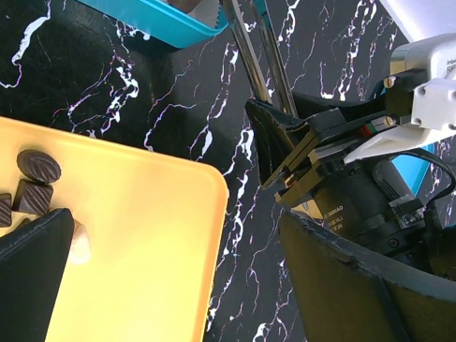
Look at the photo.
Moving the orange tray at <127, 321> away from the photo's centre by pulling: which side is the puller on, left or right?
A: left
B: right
A
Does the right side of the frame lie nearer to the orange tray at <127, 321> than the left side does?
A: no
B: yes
A
